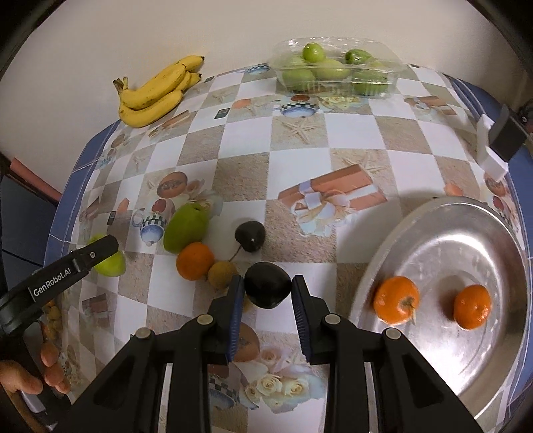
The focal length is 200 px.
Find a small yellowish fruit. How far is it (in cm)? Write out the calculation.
Location: (222, 273)
Opposite edges: (211, 285), (231, 262)
Apparent size = sqrt((231 - 211)^2 + (285 - 262)^2) = 30 px
Physical size: about 2.7 cm
Distance = focal length * physical size / apparent size = 200 * 2.7 / 30 = 18.0 cm
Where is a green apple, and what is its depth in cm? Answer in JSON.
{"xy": [111, 266], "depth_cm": 15.6}
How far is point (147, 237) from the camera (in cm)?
22.9
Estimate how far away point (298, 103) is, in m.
0.239
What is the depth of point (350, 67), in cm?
17.6
